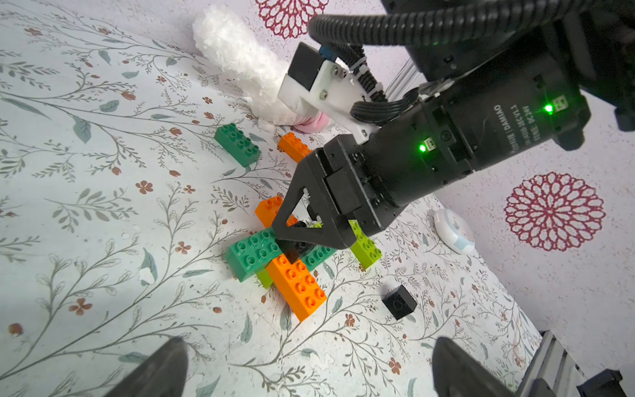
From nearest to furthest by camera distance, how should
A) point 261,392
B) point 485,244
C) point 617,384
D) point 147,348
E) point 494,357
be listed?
point 147,348
point 261,392
point 617,384
point 494,357
point 485,244

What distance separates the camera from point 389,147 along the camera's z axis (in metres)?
0.177

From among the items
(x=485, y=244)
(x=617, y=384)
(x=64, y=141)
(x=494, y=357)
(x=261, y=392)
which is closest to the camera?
(x=261, y=392)

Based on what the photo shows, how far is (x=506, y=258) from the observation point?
68.5 cm

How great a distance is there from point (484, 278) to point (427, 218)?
6.65 inches

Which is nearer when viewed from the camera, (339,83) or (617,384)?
(339,83)

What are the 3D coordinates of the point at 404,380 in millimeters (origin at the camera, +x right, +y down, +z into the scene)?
(102, 202, 301)

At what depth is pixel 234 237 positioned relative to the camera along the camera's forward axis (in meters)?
0.295

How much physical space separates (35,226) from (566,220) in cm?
90.0

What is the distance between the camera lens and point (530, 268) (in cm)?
65.3

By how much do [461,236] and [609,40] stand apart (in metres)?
0.513

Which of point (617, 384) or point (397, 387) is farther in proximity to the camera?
point (617, 384)

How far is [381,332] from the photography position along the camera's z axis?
326mm

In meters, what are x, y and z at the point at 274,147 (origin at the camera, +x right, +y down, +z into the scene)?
(-0.076, -0.083, 0.447)

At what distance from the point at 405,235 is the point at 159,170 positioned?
429mm

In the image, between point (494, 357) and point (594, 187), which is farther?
point (594, 187)

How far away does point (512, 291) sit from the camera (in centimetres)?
66.9

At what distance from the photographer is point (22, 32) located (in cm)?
31.2

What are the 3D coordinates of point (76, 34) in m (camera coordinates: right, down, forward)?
(-0.338, -0.216, 0.359)

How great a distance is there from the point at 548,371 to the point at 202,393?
633 mm

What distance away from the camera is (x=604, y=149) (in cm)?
55.4

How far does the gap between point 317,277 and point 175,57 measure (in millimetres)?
430

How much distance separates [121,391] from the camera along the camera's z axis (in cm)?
6.7
